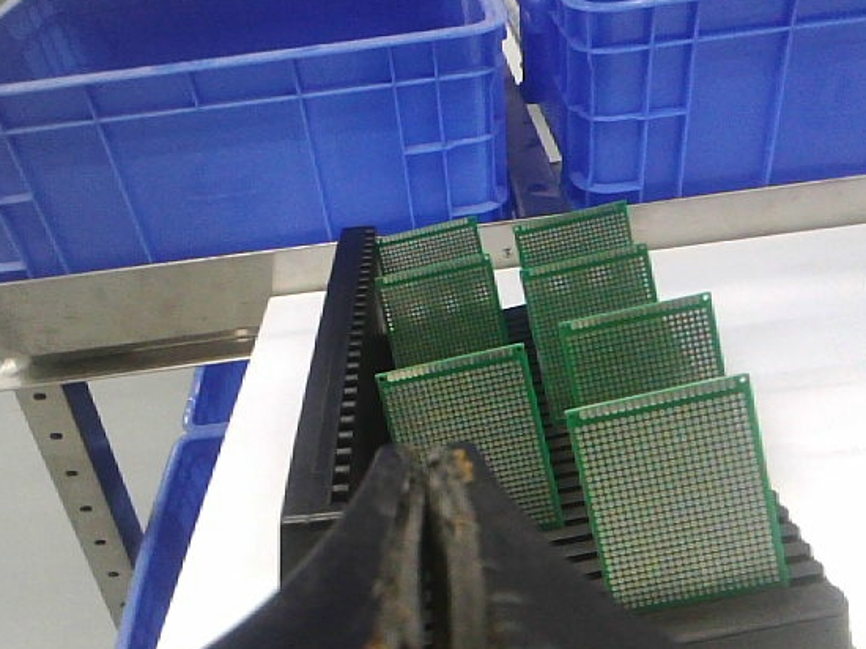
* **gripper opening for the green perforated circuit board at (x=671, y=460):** 59 mm
